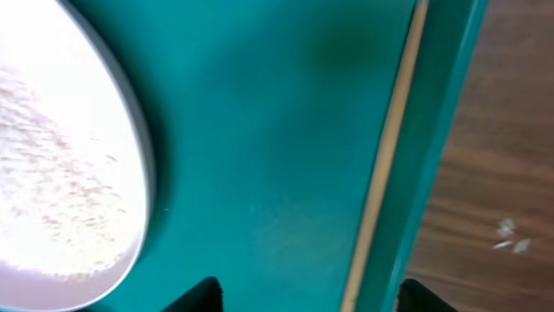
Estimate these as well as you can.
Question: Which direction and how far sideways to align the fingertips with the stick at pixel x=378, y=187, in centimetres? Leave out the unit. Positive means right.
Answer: +3.2

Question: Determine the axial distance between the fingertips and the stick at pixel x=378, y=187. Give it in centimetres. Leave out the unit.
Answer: 6.0

